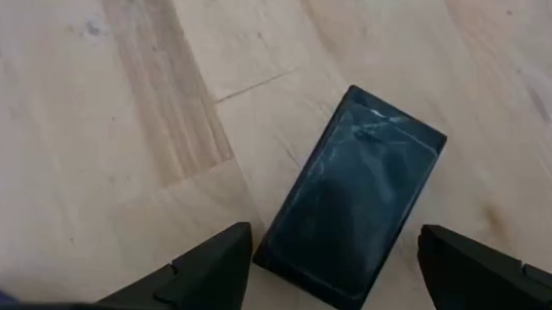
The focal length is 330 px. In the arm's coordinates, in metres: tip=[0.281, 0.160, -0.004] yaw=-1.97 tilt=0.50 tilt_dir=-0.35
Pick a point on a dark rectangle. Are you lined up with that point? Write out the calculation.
Dark rectangle: pixel (353, 197)
Where the gripper would land: (332, 234)
Error right in the picture ~ 0.004 m
Error up in the picture ~ 0.010 m
Picture right, in the arm's axes = (cos(yaw), sin(yaw)) = (cos(-1.97), sin(-1.97)) = (-0.389, -0.921)
Picture up, in the arm's axes = (-sin(yaw), cos(yaw)) = (0.921, -0.389)
Move = error right * picture right + error up * picture up = 0.004 * (-0.389, -0.921) + 0.010 * (0.921, -0.389) = (0.008, -0.008) m
New position = tip + move = (0.281, 0.160) + (0.008, -0.008) = (0.289, 0.152) m
Distance to move = sqrt(0.008**2 + (-0.008)**2) = 0.011 m
Lined up (within 0.02 m)? 0.011 < 0.02, so yes
